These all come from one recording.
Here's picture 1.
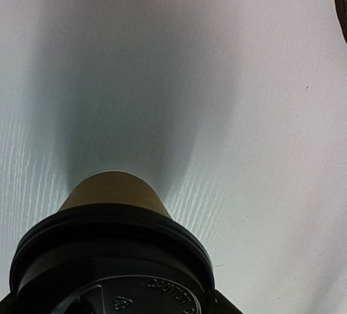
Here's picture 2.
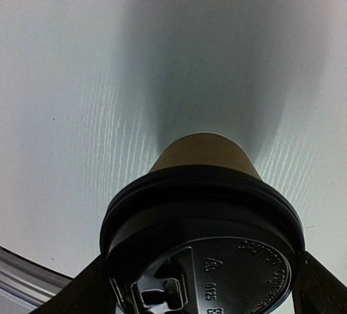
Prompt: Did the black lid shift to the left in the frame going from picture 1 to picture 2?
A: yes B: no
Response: B

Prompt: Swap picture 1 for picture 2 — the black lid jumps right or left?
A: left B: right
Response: B

